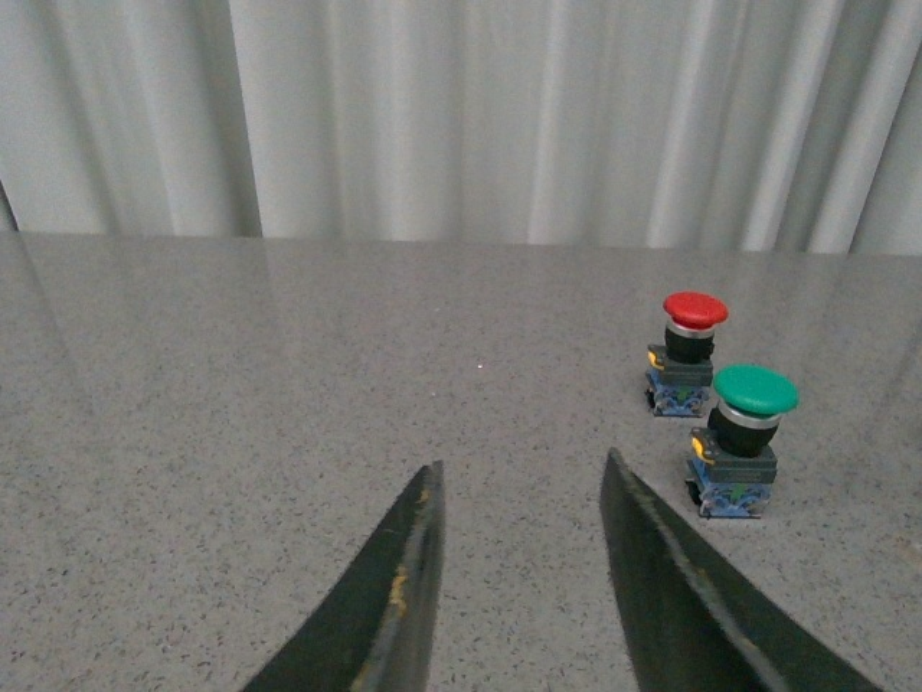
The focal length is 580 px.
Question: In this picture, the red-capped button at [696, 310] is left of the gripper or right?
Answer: right

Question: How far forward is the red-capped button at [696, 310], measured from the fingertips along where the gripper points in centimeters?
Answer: 23.7

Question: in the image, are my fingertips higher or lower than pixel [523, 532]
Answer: higher

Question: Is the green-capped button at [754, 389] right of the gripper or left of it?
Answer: right

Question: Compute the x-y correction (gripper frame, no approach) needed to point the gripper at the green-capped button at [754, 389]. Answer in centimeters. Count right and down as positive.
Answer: [12.9, 8.3]

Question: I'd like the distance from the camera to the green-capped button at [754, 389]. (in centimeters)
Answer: 27.0

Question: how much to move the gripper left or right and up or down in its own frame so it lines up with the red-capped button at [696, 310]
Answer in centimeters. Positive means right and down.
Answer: [13.4, 8.5]

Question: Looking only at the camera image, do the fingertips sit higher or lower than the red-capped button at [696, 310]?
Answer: lower

